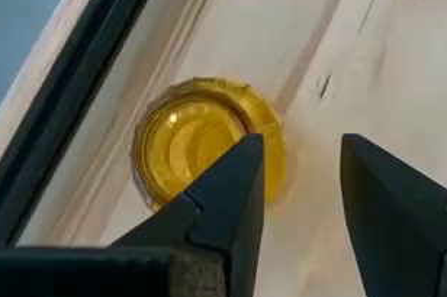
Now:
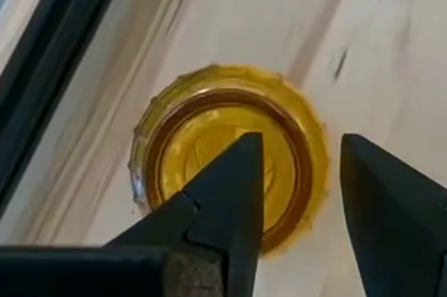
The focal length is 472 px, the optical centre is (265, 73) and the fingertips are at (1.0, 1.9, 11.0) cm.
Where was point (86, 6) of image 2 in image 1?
[110, 35]
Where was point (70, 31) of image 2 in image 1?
[96, 56]
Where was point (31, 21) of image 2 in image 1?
[64, 47]
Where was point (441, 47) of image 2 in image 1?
[413, 72]
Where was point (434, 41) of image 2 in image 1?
[407, 67]
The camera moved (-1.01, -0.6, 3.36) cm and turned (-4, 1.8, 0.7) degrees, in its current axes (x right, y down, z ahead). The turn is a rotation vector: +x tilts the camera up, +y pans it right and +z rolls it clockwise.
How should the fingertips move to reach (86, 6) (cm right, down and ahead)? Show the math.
Same point in image 1: (110, 35)
Lens distortion: small
With the camera's turn undone = (110, 35) rotated by (4, -1.8, -0.7) degrees = (91, 3)
Disparity in x = 91 - 86 = 5 px, too small to triangulate
Depth ≈ 19.6 cm
Right of the camera = (x - centre x) * depth / focal length = (86 - 265) * 19.6 / 472 = -7.4 cm
Down from the camera = (y - centre y) * depth / focal length = (6 - 73) * 19.6 / 472 = -2.8 cm
Offset = (right, down, depth) - fingertips = (-7.4, -2.8, 19.6) - (1.0, 1.9, 11.0) = (-8.4, -4.7, 8.6) cm
Between the fingers? no
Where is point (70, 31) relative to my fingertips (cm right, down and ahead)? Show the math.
Same point in image 1: (96, 56)
Lens distortion: small
With the camera's turn undone = (96, 56) rotated by (4, -1.8, -0.7) degrees = (78, 25)
Disparity in x = 78 - 70 = 8 px, too small to triangulate
Depth ≈ 19.4 cm
Right of the camera = (x - centre x) * depth / focal length = (70 - 265) * 19.4 / 472 = -8.0 cm
Down from the camera = (y - centre y) * depth / focal length = (31 - 73) * 19.4 / 472 = -1.7 cm
Offset = (right, down, depth) - fingertips = (-8.0, -1.7, 19.4) - (1.0, 1.9, 11.0) = (-9.0, -3.6, 8.4) cm
Between the fingers? no
